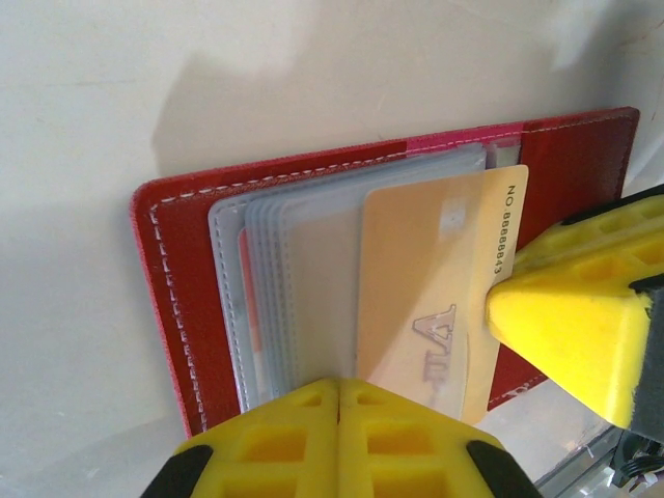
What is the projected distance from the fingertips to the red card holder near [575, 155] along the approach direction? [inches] approx. 2.1 inches
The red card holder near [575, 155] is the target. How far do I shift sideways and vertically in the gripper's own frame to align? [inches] right by 2.8 inches / up by 1.7 inches
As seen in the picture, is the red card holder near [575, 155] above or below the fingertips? above
